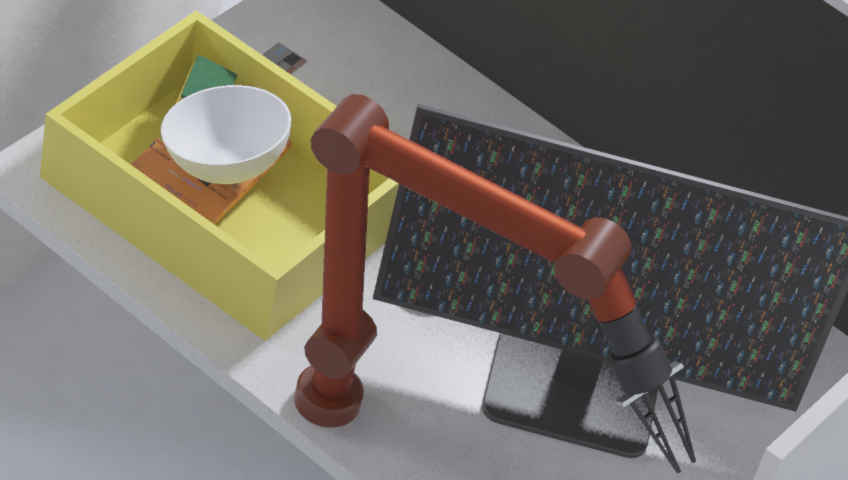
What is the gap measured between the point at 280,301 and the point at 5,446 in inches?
31.01

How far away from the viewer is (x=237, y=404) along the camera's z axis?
4.22m

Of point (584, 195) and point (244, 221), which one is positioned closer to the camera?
point (584, 195)

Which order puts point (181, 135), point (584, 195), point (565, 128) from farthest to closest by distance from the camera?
point (565, 128) → point (181, 135) → point (584, 195)

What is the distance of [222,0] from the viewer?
4842mm

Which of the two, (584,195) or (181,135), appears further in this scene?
(181,135)

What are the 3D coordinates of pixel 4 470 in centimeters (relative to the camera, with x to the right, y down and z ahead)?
(-62.7, 34.5, 405.9)

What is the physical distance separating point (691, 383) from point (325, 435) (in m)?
0.47

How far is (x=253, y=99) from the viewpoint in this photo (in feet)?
11.94

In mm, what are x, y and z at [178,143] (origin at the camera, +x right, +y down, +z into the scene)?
(-326, -128, 3609)

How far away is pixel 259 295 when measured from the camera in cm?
347.4

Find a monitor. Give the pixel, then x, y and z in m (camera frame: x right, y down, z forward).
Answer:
[684,272], at (0.321, 0.040, 3.345)

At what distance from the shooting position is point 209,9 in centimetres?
427.8

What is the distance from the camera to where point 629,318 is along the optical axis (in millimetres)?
3129

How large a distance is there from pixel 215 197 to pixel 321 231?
0.505ft

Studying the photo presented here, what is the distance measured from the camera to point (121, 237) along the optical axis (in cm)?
359.9

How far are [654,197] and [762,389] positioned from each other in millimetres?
349

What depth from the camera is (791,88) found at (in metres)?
3.54
